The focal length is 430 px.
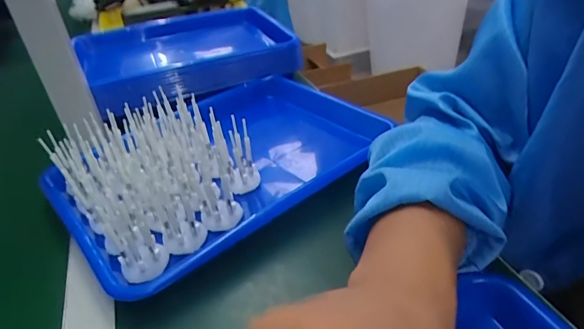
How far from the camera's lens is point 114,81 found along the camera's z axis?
1.748 feet

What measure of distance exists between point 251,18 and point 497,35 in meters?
0.56

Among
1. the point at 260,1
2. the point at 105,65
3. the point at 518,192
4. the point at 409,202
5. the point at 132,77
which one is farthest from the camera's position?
the point at 260,1

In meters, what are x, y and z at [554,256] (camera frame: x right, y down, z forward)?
(0.202, 0.071, 0.330)

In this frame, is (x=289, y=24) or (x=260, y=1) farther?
(x=289, y=24)

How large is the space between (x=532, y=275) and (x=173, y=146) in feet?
1.19

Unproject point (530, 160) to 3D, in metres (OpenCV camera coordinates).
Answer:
(0.164, -0.002, 0.294)

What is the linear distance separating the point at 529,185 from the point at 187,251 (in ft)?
0.90

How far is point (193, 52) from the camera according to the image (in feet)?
2.38

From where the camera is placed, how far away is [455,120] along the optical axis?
33.9 centimetres

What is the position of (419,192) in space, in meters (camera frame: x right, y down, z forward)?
(0.080, 0.017, 0.268)

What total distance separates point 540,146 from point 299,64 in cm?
41.1

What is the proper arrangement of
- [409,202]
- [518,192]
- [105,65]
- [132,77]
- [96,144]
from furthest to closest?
[105,65] → [132,77] → [96,144] → [518,192] → [409,202]

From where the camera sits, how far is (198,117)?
0.45 m

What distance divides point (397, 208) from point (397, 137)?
0.09 m

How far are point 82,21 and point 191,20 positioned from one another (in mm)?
449

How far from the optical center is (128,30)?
2.384ft

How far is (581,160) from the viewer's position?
0.912 ft

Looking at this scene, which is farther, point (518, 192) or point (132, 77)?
point (132, 77)

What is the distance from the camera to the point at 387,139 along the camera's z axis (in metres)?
0.35

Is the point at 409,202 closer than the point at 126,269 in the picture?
Yes

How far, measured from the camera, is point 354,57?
257.7 centimetres

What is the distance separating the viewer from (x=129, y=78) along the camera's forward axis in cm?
54.3
